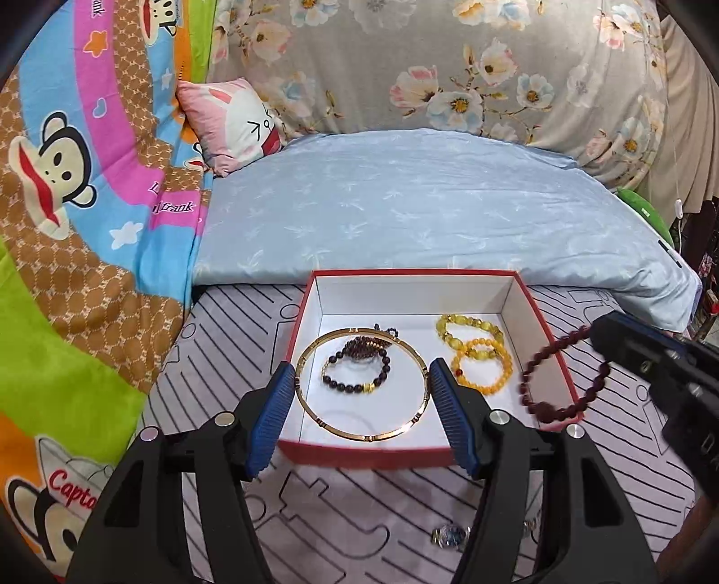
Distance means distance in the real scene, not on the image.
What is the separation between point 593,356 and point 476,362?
0.553 ft

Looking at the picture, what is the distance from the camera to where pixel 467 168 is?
0.666 m

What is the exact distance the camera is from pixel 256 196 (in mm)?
526

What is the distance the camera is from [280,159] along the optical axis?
0.753 meters

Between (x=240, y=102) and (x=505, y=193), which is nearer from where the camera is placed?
(x=505, y=193)

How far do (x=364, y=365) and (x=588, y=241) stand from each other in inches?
18.89

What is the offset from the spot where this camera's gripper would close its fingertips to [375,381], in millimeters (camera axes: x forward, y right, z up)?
(119, 15, -49)

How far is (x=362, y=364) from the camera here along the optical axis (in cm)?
27.0

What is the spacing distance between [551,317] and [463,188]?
13.88 inches

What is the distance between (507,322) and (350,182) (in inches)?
16.77

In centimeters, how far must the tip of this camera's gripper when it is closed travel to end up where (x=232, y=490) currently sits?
8.9

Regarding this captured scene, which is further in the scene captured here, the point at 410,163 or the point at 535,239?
the point at 410,163

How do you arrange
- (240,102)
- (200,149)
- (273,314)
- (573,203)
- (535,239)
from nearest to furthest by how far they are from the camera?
(273,314) < (535,239) < (573,203) < (200,149) < (240,102)

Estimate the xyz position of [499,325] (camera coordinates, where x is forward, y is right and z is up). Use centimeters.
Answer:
(29.8, 16.7, -4.0)

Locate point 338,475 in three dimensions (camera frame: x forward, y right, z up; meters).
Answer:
(0.187, -0.017, -0.148)

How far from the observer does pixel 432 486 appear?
0.175 m

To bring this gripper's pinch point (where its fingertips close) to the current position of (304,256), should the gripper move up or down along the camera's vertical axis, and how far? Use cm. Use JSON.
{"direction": "up", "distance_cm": 8.1}

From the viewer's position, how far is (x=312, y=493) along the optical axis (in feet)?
0.574

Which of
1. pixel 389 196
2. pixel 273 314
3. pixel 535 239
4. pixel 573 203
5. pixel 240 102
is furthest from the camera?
pixel 240 102

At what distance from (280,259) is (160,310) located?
19.1cm

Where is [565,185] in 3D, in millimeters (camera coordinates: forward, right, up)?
(656, 659, 342)

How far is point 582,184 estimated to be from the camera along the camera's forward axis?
0.688 m

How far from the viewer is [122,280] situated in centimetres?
27.6

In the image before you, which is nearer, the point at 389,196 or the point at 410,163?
the point at 389,196

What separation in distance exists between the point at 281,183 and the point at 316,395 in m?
0.498

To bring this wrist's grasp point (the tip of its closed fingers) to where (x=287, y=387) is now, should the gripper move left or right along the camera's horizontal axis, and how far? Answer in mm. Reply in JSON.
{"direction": "left", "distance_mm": 30}

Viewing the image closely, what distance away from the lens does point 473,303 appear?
303 mm
